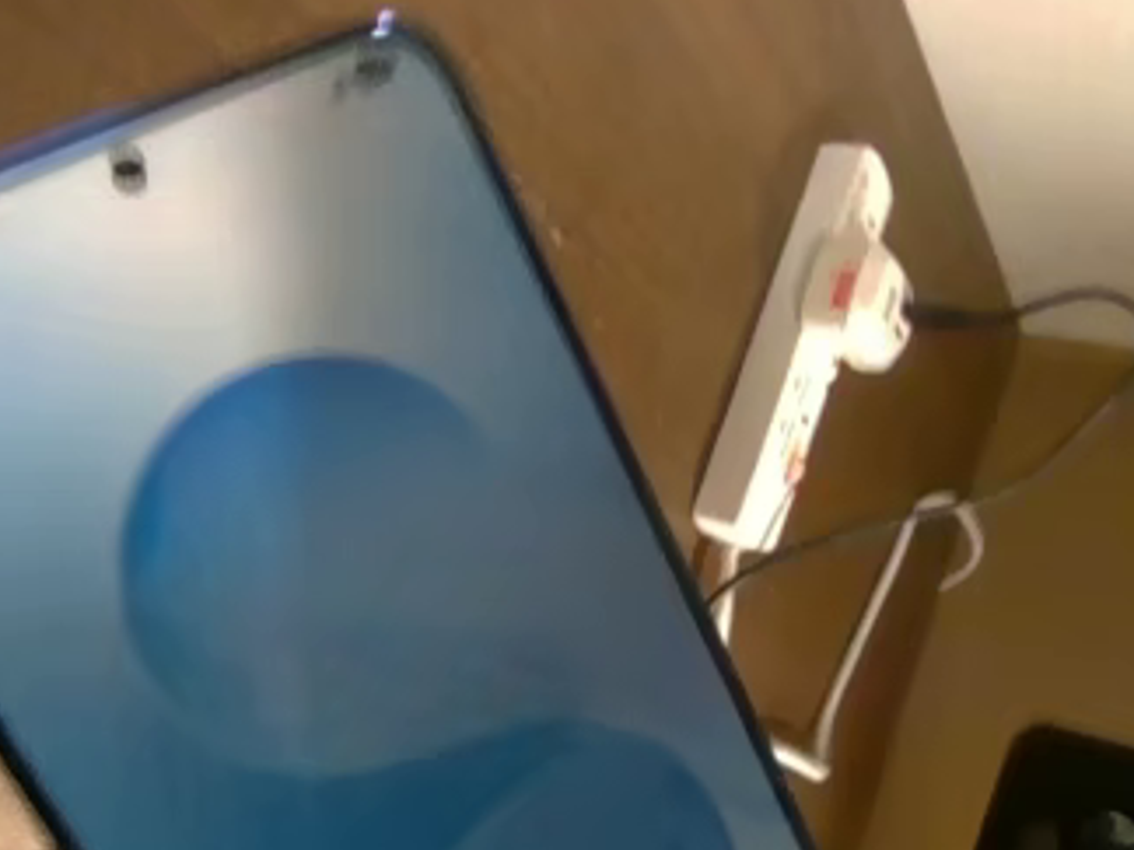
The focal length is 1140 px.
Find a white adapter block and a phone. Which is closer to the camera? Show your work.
White adapter block: pixel (754, 463), depth ≈ 53.6 cm
Phone: pixel (180, 383), depth ≈ 11.3 cm
Compare the depths: 11.3 < 53.6
Closer: phone
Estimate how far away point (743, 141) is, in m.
0.506
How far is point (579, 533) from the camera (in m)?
0.133
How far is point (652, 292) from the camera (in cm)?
47.1
